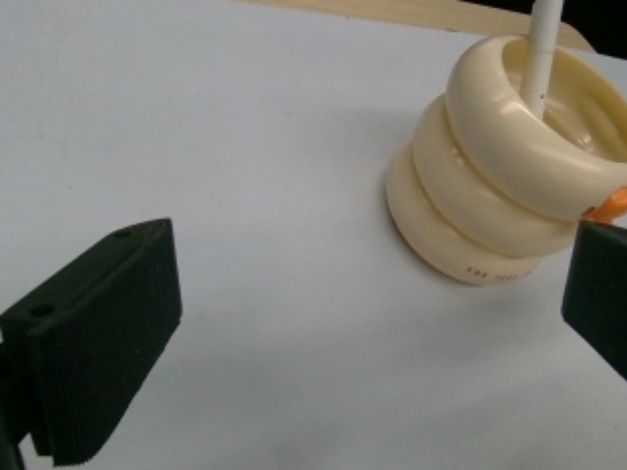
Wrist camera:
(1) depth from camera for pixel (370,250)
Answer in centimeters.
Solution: Around 23 centimeters.
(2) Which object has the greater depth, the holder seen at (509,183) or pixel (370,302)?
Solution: Pixel (370,302).
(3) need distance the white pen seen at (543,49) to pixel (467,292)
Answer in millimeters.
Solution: Around 127 millimeters.
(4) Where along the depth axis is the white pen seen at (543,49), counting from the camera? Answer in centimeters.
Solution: Around 20 centimeters.
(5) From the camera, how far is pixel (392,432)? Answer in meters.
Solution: Around 0.18 meters.
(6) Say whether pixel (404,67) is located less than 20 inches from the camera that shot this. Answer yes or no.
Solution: Yes.
